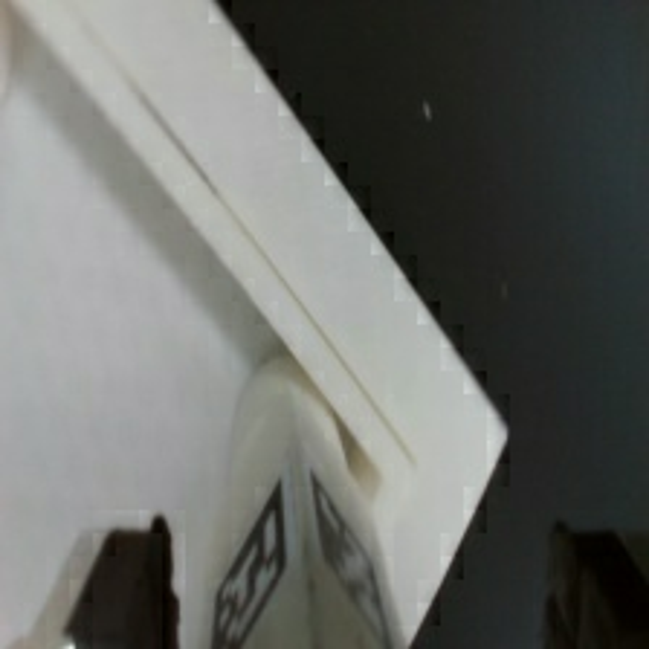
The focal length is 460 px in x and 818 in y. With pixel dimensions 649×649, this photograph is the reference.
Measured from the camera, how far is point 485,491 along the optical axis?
0.545ft

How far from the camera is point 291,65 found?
0.452ft

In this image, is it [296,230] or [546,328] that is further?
[546,328]

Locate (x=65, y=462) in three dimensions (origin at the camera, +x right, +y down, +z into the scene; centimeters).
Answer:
(-8.1, 2.5, 14.0)

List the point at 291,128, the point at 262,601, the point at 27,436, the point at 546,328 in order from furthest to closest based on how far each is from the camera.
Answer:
the point at 546,328, the point at 27,436, the point at 291,128, the point at 262,601

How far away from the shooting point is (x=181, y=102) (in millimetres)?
108

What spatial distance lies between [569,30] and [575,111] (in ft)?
0.049

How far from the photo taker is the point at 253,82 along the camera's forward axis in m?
0.110

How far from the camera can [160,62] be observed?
106mm

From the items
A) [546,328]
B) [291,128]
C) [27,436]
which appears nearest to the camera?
[291,128]

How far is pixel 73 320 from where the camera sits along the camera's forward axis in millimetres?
135

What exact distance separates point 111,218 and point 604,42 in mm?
159

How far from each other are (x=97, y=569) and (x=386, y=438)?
75mm

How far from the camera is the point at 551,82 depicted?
15.1 centimetres

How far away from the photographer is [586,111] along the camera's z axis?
0.153 metres

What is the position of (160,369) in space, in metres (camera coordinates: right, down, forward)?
(-0.052, 0.009, 0.141)

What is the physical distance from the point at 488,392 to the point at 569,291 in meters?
0.034

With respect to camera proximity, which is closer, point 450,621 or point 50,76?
point 50,76

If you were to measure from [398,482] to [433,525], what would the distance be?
0.044ft

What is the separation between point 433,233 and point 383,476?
0.051 meters

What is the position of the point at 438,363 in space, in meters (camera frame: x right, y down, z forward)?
(0.030, 0.007, 0.126)

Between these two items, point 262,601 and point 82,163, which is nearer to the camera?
point 262,601

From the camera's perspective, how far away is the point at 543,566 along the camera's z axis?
17.4 centimetres
